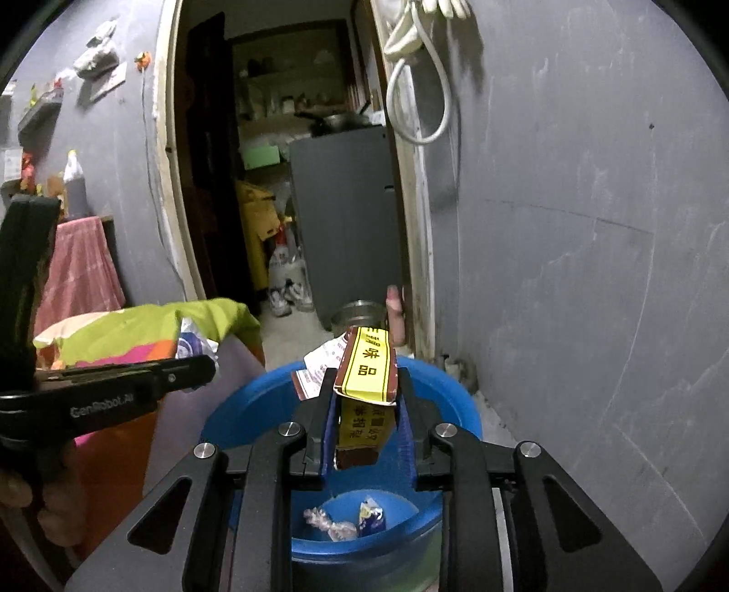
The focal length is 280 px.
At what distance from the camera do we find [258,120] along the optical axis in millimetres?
1575

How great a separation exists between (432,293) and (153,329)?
76.2 cm

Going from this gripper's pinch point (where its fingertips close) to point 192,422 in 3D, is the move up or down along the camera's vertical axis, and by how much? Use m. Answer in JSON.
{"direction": "down", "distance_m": 0.074}

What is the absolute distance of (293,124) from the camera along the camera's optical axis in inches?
64.91

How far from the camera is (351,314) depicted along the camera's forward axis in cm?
112.9

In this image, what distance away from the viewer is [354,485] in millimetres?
400

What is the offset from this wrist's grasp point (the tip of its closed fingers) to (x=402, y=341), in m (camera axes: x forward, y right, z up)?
(0.945, 0.159, -0.112)

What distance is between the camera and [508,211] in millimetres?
522

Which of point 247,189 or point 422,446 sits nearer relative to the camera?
point 422,446

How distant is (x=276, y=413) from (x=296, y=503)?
0.181m

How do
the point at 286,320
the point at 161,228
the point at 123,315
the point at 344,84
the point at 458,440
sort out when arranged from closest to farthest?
the point at 458,440 < the point at 123,315 < the point at 161,228 < the point at 286,320 < the point at 344,84

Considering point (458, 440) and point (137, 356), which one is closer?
point (458, 440)

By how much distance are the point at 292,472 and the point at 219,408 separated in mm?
252

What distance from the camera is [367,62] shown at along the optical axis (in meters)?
1.291

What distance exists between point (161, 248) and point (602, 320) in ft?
3.446

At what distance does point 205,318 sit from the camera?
277 millimetres

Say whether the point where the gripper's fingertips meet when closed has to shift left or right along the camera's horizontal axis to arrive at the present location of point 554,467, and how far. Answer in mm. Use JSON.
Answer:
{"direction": "right", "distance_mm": 52}

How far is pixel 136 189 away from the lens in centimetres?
58.3

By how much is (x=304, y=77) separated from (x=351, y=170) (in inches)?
49.95

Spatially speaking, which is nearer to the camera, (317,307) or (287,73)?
(317,307)

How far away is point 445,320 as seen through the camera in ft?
2.964

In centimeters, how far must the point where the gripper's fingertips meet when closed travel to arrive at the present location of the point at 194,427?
19.2

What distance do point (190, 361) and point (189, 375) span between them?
0.012 metres

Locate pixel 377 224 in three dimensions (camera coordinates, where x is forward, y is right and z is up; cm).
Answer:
(112.6, 6.9, 32.3)

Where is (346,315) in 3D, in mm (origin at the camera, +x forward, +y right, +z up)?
(1135, -62, -52)

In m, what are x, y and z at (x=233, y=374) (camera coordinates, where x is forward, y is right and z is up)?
(0.303, -0.152, -0.085)

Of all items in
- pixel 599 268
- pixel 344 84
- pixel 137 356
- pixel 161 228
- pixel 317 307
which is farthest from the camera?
pixel 344 84
